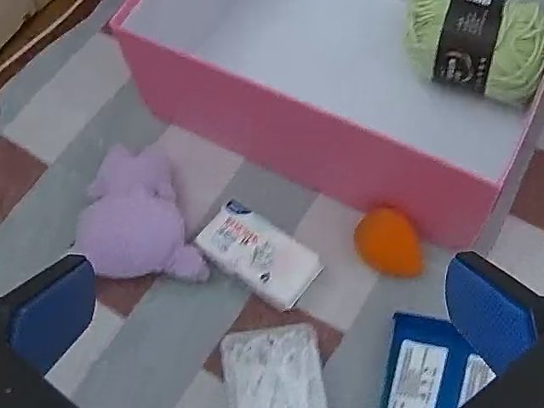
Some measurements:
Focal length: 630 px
**Camera stays still; the blue pack at pixel <420, 380> moves. Right or left to be horizontally centred?**
left

**Tell me whether the blue pack at pixel <420, 380> is left or right of the pink box at pixel <297, 125> in the image.**
right

**Which way, left or right, should the blue pack at pixel <420, 380> be dragged across the image to reach the purple plush toy?**
left

**Vertically in the image, from the white wrapped pack at pixel <277, 384> to the purple plush toy: up or down?**
up

**Which way sideways should the green yarn ball at pixel <481, 39> move so that it sits halfway across the photo horizontally?**
left

**Quick one: in the image, is the blue pack at pixel <420, 380> right of the tissue pack at pixel <260, 252> or left of it?**
right

**In terms of the image's left and right, which way does the green yarn ball at pixel <481, 39> go to reach the orange ball at pixel <387, 239>?**
left

**In the photo, is the blue pack at pixel <420, 380> right or left of the white wrapped pack at pixel <277, 384>?**
right

